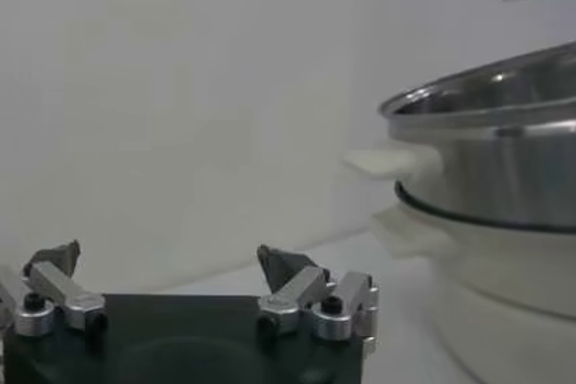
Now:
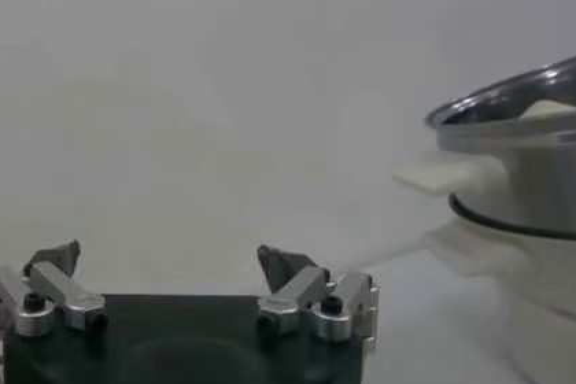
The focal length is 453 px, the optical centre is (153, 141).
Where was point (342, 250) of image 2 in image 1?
[298, 228]
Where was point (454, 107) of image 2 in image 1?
[408, 97]
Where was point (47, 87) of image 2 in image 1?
[18, 52]
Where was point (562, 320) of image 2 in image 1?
[479, 298]
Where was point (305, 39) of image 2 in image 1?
[277, 20]
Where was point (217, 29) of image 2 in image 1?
[192, 4]
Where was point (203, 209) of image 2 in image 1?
[168, 182]
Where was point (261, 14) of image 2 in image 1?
out of view
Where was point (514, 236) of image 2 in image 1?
[446, 222]
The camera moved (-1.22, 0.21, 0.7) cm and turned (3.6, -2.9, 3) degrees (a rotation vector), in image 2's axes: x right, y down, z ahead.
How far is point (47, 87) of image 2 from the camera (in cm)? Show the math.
In image 1: (18, 52)
Lens distortion: small
With the camera's turn undone = (18, 52) rotated by (-3.6, 2.9, -3) degrees = (40, 89)
Parallax in x = 40 − 47 = -7 px, too small to triangulate
Depth ≈ 68.1 cm
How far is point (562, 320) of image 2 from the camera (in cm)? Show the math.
In image 1: (479, 298)
Lens distortion: too large to triangulate
Depth ≈ 29.1 cm
